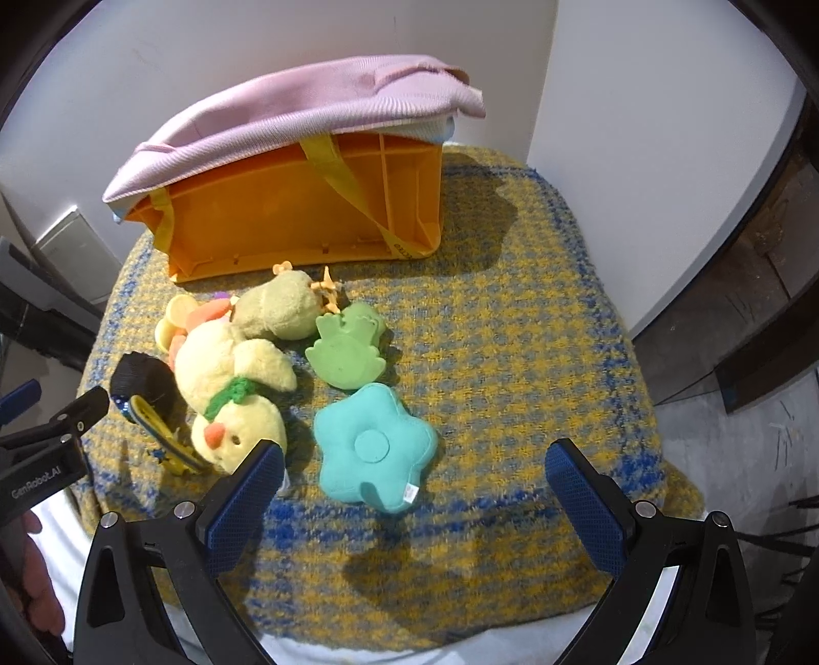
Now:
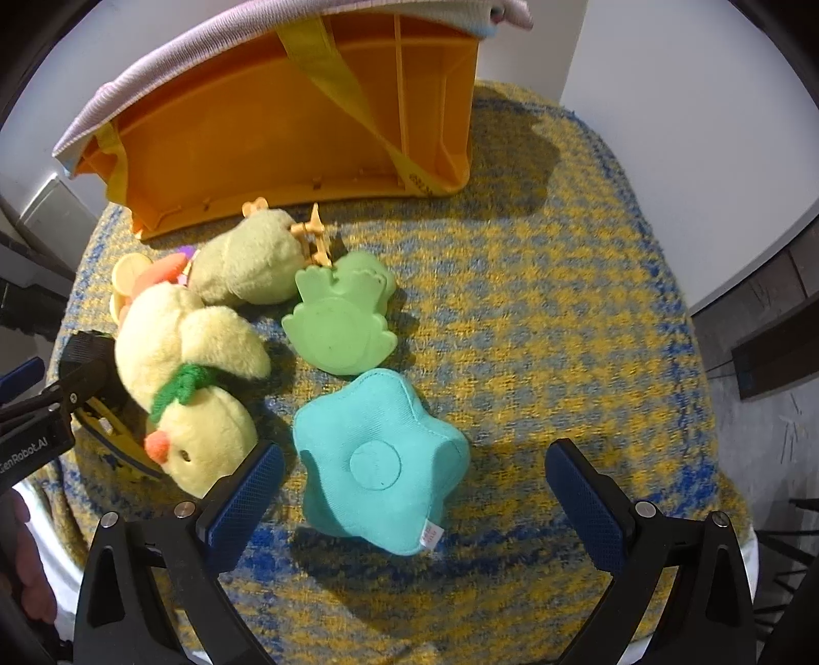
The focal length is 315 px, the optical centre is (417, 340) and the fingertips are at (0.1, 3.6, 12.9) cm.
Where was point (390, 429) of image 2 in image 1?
[382, 422]
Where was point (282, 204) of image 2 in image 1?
[299, 264]
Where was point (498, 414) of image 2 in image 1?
[460, 415]
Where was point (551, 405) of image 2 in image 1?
[500, 409]
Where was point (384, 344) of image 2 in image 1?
[377, 366]
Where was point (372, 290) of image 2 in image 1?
[369, 330]
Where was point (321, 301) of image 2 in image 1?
[333, 337]
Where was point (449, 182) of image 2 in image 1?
[424, 248]
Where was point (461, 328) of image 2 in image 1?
[432, 356]
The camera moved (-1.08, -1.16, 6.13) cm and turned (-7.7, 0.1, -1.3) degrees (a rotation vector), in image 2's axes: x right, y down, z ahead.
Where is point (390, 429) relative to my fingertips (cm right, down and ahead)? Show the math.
Match in image 1: (382, 422)
Lens distortion: small
Without the rotation = (382, 422) rotated by (7.7, -0.1, 1.3) degrees = (381, 377)
Disparity in y = 377 - 429 = -52 px
Pixels from centre = 377 - 340 = 37 px
Depth = (focal length · move down - pixels from centre · move ahead) / disparity = (315 · (-1.16) - 37 · 6.13) / (-52) = (-365.4 - 226.81) / (-52) = -592.21 / (-52) = 11.4 cm
Right of the camera ≈ -1.0 cm
Down from the camera ≈ 3.4 cm
From the fingertips = (right, down, depth) - fingertips = (-1.0, 3.4, 11.4) - (0.1, 3.6, 12.9) = (-1.1, -0.2, -1.5) cm
Would the fingertips close on that exact spot? yes
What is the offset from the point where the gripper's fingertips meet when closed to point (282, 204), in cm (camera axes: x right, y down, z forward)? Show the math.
Match in image 1: (299, 264)
Lens distortion: too large to triangulate
Depth by eye ≈ 17.7 cm
Right of the camera ≈ -8.8 cm
Down from the camera ≈ -8.8 cm
From the fingertips = (right, down, depth) - fingertips = (-8.8, -8.8, 17.7) - (0.1, 3.6, 12.9) = (-8.9, -12.4, 4.8) cm
Would the fingertips close on that exact spot? no
